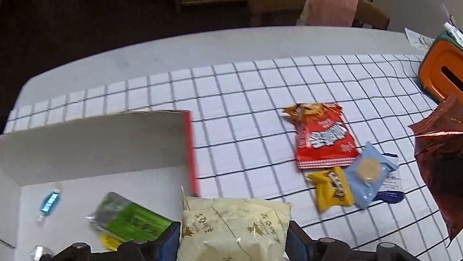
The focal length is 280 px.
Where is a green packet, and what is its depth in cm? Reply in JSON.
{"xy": [117, 216], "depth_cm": 29.2}
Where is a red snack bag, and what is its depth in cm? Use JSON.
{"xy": [325, 142], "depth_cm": 36.7}
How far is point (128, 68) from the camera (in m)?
0.47
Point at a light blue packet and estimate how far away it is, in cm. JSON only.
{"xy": [365, 191], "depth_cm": 34.2}
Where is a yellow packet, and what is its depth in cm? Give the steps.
Position in the image: (333, 191)
Edge pixels: (324, 170), (336, 205)
Apparent size = √((336 − 324)² + (205 − 170)²) = 37 px
Actual size ≈ 4.8 cm
Depth = focal length × actual size / apparent size = 280 × 4.8 / 37 = 36.3 cm
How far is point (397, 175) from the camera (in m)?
0.36
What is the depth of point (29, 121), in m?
0.40
